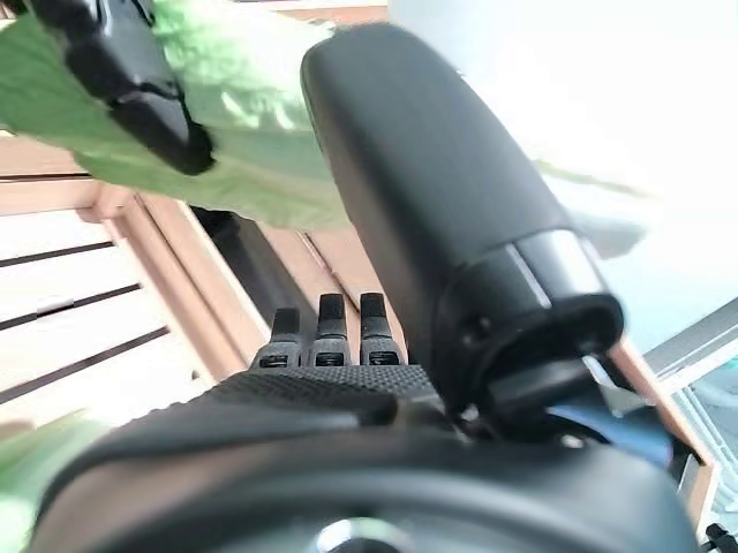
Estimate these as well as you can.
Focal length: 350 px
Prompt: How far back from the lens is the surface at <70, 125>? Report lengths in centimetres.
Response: 15.8 cm

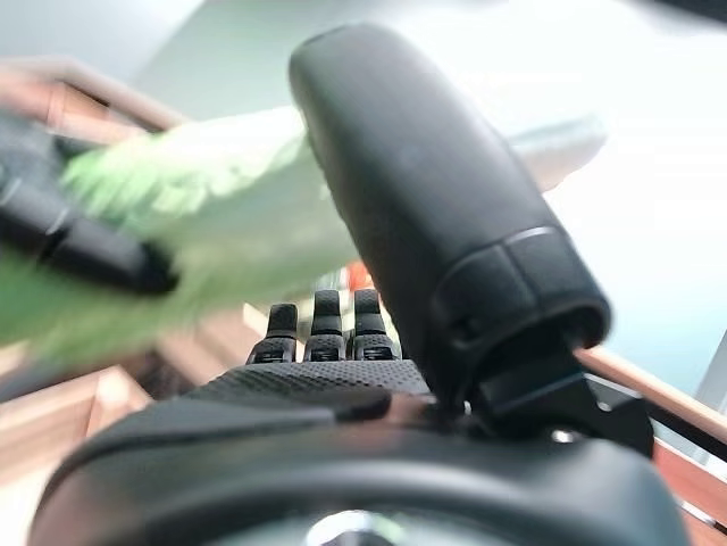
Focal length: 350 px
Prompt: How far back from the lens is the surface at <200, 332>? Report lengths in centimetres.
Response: 43.2 cm

